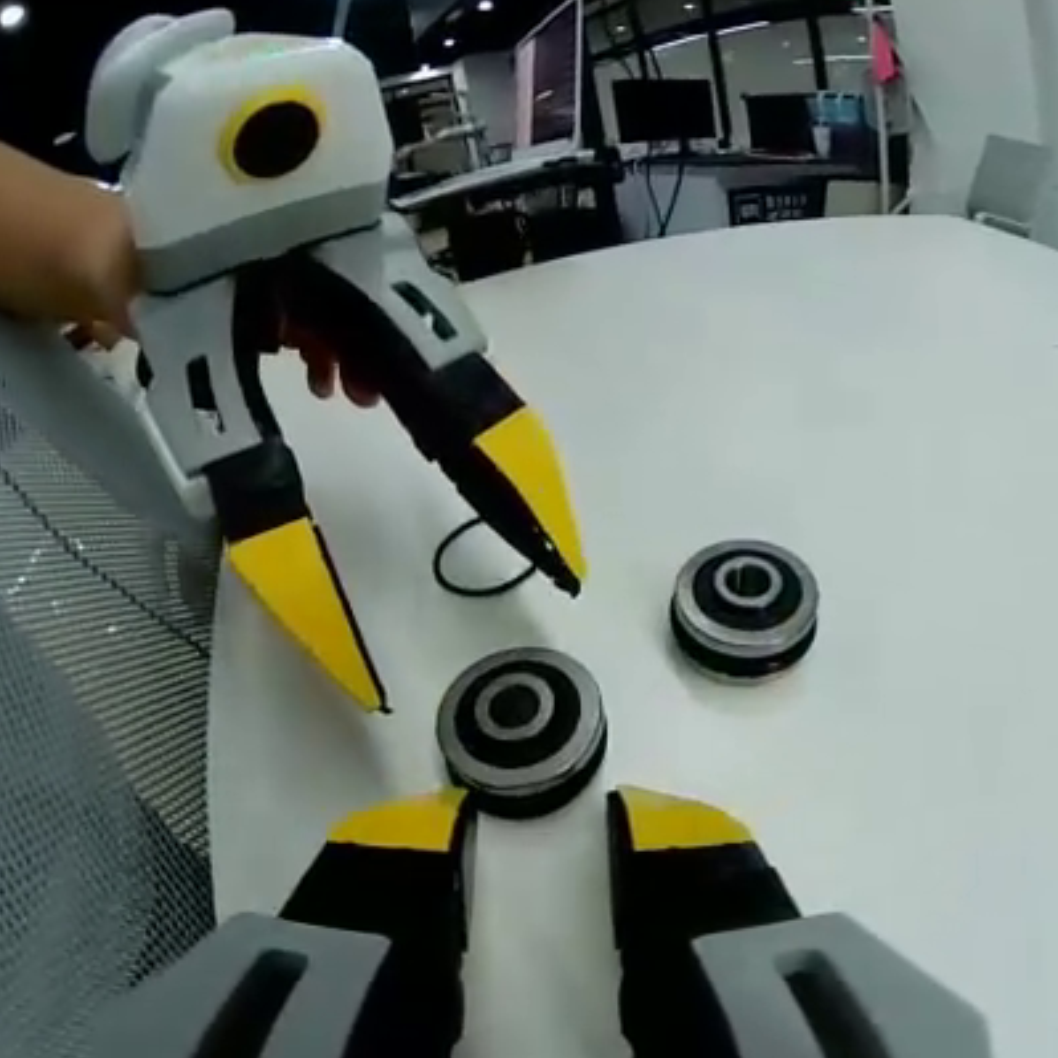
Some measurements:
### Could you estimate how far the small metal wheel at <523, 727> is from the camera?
Around 0.128 metres

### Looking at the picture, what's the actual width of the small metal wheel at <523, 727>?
Around 0.039 metres

